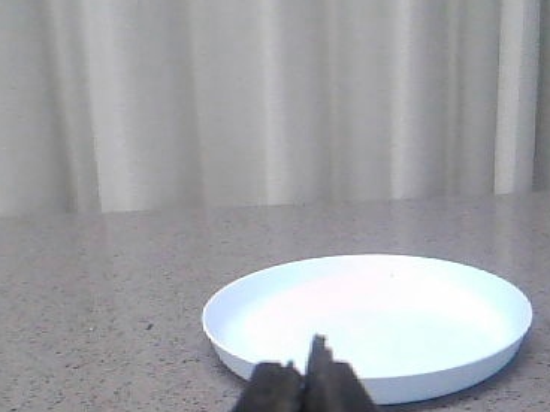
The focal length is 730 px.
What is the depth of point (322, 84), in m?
0.741
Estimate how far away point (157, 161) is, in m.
0.751
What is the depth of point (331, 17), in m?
0.727
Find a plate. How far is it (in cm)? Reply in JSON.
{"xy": [368, 323], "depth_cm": 44.7}
